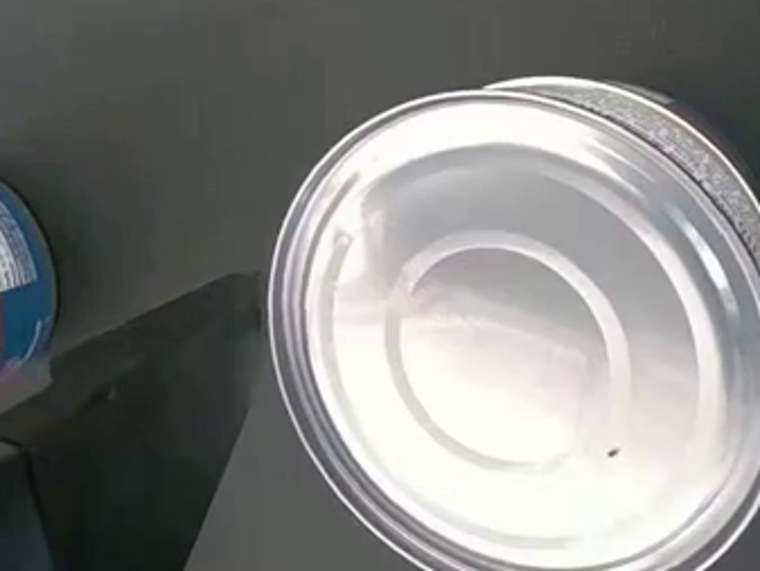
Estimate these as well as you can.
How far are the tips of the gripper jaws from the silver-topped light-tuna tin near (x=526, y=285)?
0.3 cm.
